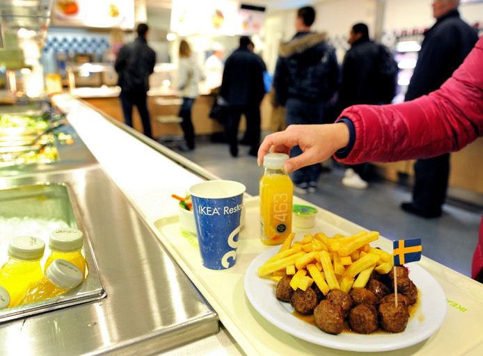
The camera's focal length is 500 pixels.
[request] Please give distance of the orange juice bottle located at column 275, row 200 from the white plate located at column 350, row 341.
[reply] about 282 mm
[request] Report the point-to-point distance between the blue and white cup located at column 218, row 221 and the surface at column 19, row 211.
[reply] about 550 mm
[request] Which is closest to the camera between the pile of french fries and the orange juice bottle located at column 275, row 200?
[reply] the pile of french fries
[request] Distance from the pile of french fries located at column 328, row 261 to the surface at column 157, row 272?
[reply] about 238 mm
